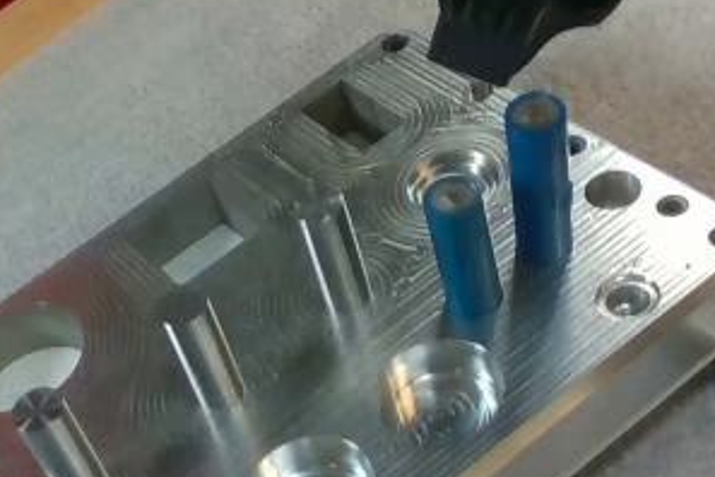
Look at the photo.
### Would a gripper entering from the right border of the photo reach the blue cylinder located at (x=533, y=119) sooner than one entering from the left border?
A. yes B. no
A. yes

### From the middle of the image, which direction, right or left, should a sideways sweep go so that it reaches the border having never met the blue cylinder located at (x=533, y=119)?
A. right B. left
B. left

